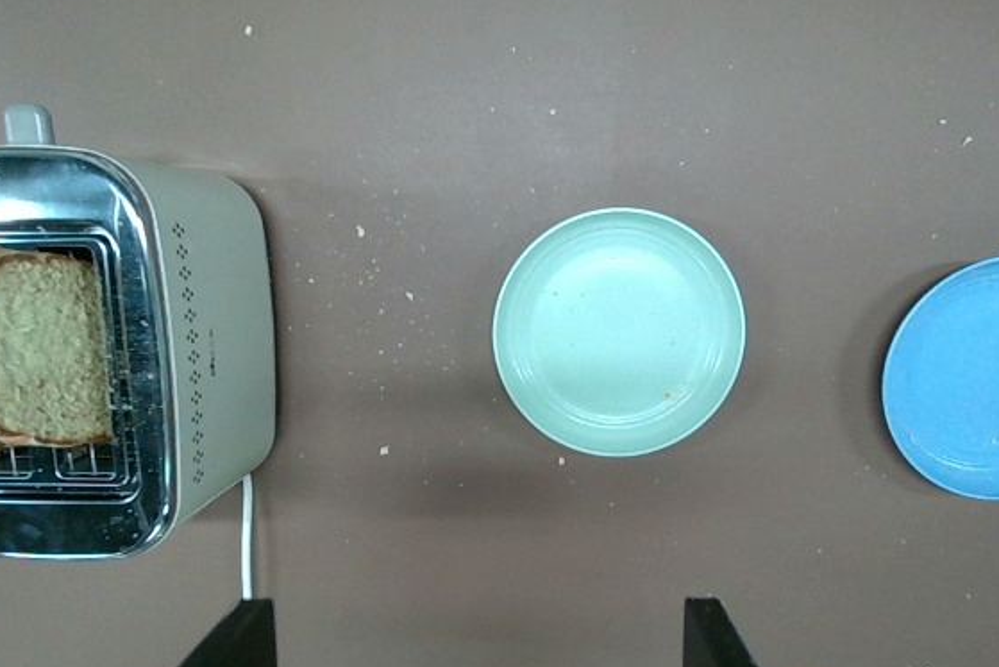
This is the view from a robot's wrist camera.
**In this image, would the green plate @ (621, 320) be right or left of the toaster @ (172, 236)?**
right

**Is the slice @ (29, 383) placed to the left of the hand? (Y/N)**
Y.

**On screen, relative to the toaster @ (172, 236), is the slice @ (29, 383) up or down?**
down

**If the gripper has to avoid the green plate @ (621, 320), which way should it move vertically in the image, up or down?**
down

